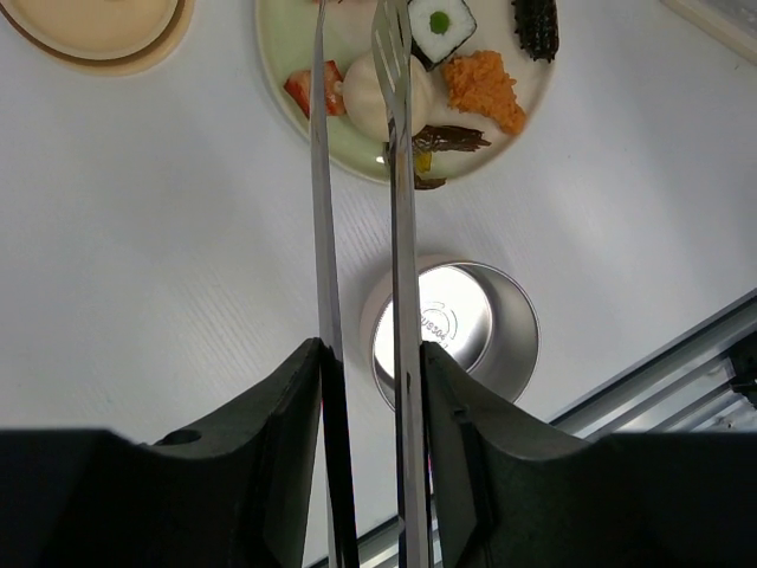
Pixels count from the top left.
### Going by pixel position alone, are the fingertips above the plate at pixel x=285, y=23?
No.

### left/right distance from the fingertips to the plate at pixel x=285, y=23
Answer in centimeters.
6.1 cm left or so.

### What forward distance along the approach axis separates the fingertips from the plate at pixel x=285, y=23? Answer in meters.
0.243 m ahead.

